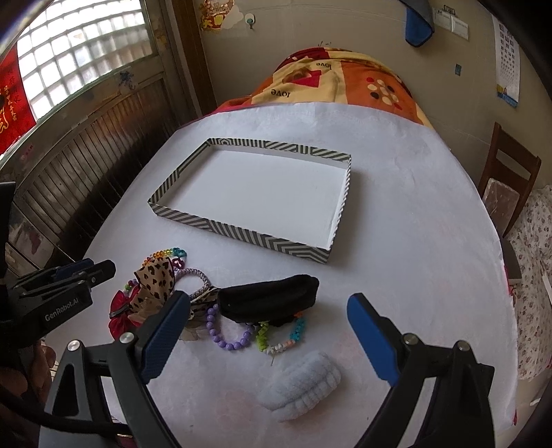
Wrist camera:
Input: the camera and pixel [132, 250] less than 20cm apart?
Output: nope
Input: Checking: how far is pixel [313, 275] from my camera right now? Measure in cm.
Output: About 27.0cm.
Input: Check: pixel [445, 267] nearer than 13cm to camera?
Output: nope
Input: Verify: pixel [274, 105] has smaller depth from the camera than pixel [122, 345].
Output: nope
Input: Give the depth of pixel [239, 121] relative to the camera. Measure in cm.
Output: I'd estimate 48.8cm.
